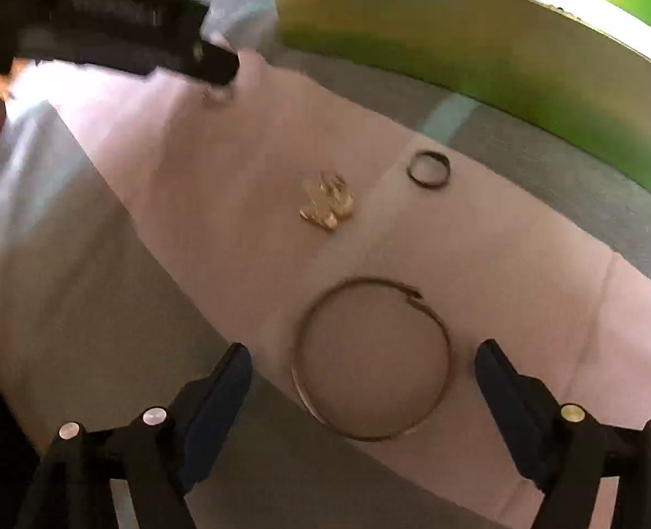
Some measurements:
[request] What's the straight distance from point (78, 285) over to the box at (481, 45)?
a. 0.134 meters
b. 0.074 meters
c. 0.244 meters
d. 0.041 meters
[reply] c
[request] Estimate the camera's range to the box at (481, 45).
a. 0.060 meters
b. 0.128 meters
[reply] b
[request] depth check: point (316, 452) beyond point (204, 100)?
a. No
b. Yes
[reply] a
